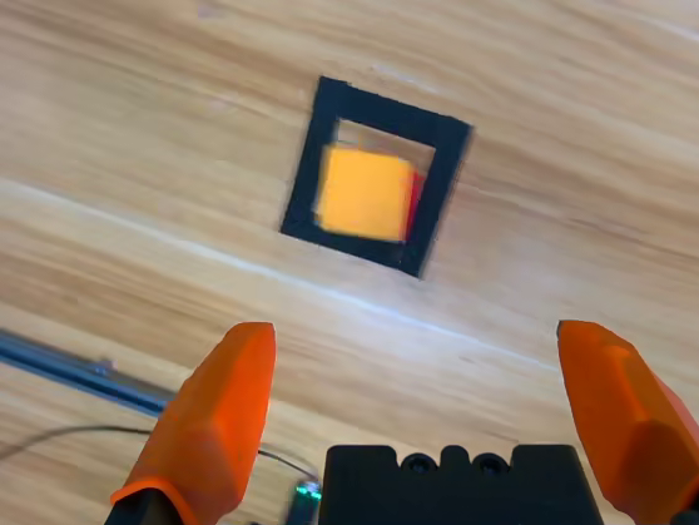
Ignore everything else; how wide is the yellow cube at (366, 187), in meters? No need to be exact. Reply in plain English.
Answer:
The width of the yellow cube at (366, 187) is 0.05 m.
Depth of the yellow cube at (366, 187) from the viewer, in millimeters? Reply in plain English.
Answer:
The distance between the lens and the yellow cube at (366, 187) is 241 mm.
